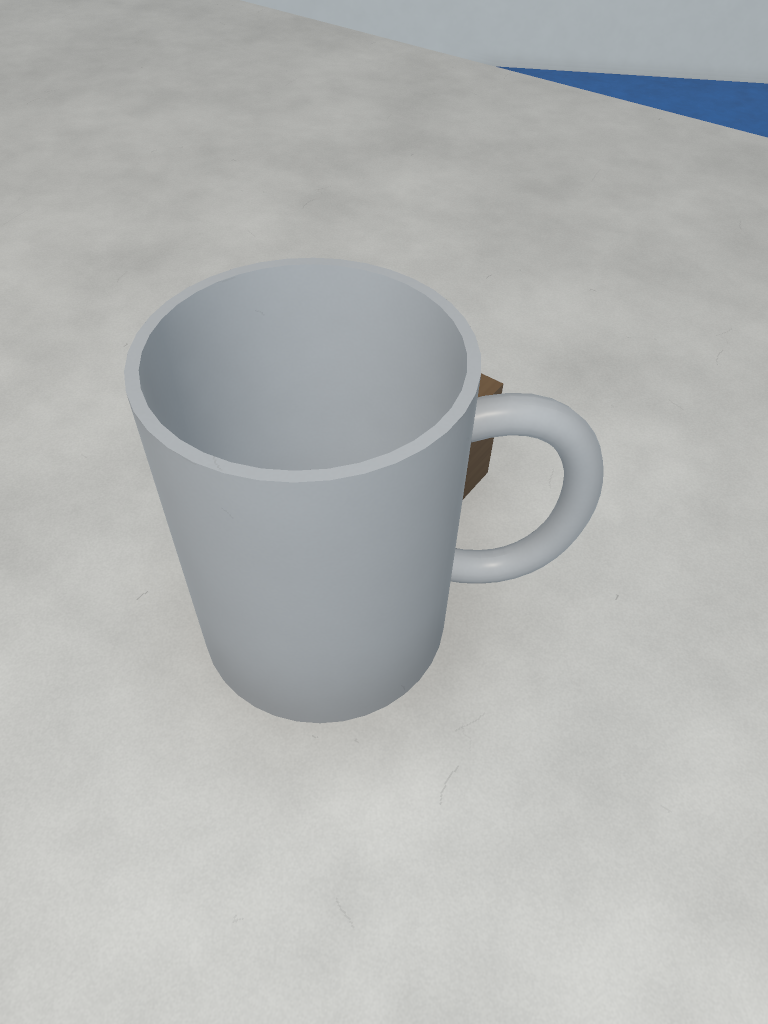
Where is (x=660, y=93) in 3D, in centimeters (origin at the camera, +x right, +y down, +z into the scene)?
(101.3, -153.3, 274.7)

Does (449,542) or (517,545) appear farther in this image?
(517,545)

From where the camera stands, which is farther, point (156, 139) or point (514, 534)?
point (156, 139)

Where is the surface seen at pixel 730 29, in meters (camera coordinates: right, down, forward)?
(1.253, -1.744, 2.712)

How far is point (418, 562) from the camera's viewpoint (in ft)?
0.569

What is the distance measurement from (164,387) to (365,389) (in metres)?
0.059

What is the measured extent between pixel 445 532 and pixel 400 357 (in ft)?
0.167

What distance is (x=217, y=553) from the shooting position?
0.162 meters

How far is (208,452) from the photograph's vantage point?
0.209 m

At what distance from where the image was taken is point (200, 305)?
180 mm

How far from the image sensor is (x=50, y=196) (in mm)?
410

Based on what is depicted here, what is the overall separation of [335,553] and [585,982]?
0.118m

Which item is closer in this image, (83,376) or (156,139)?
(83,376)

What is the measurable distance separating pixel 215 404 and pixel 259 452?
0.028m

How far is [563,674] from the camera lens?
0.744 feet

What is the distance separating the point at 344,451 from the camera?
0.234 metres

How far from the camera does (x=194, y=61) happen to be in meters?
0.542

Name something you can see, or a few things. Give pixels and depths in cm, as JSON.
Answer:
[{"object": "mug", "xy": [346, 542], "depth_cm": 15.4}]
